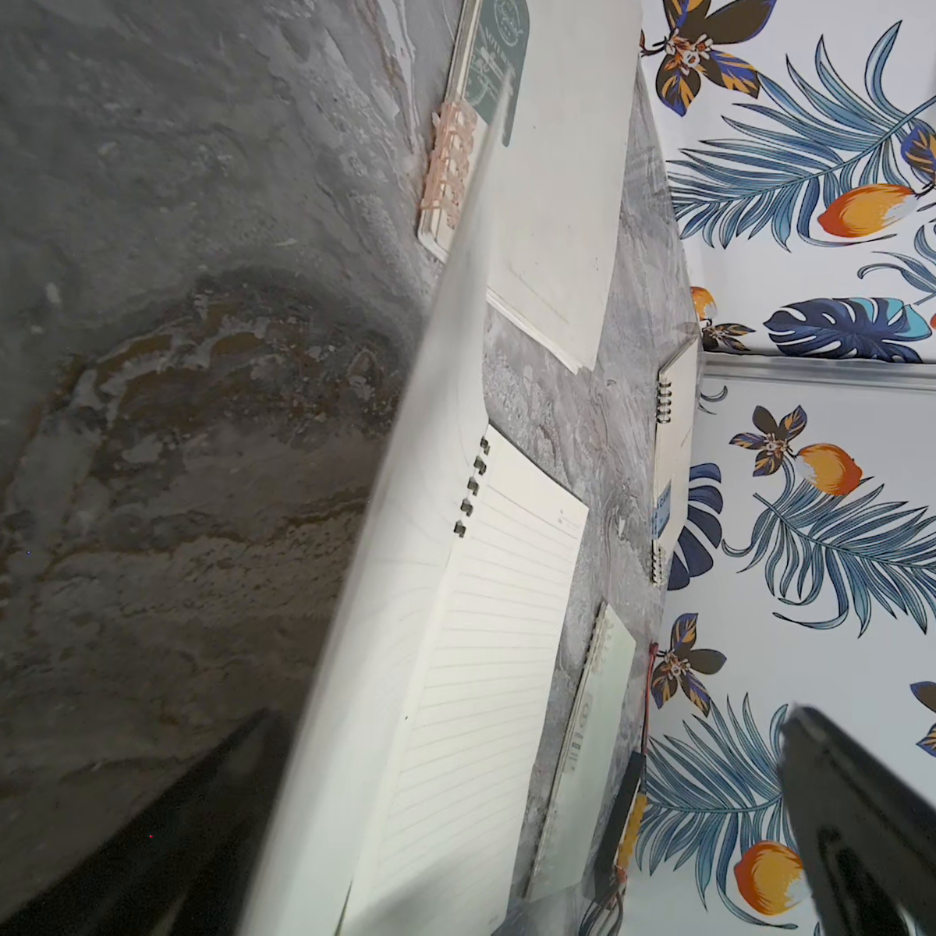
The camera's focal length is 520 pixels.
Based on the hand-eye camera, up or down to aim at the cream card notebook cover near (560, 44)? up
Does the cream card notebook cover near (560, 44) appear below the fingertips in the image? no
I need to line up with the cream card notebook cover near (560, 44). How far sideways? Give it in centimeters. right 1.1 cm
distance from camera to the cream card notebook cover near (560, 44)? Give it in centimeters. approximately 28.8 cm
